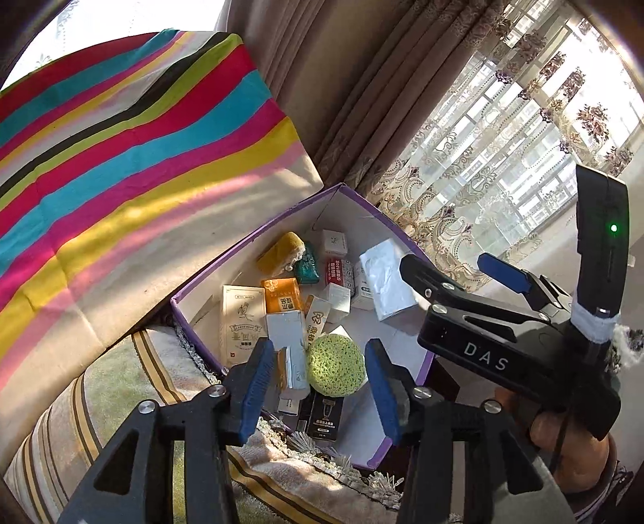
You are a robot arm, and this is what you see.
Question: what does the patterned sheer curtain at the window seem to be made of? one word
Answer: fabric

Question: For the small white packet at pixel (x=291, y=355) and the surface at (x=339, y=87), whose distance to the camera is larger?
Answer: surface at (x=339, y=87)

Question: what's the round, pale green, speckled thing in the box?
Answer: a textured ball

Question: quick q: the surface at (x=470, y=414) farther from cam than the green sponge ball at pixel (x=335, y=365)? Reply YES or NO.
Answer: NO

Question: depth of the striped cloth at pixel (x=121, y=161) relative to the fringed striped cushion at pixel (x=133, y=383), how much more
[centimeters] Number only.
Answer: 10.7

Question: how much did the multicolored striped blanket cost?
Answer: can't tell from a photo

